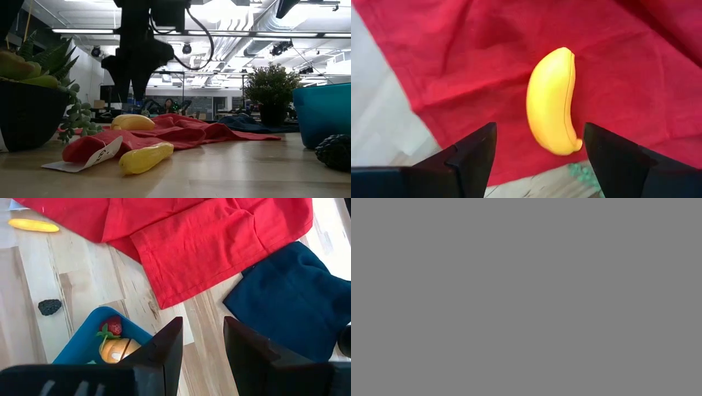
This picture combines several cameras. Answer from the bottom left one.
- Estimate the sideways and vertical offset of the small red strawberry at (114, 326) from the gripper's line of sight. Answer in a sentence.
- Lining up the fingers on the small red strawberry at (114, 326) means moving them 117 millimeters left and 84 millimeters down.
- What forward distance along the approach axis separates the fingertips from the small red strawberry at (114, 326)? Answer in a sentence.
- The remaining forward travel before the fingers are even with the small red strawberry at (114, 326) is 135 millimeters.
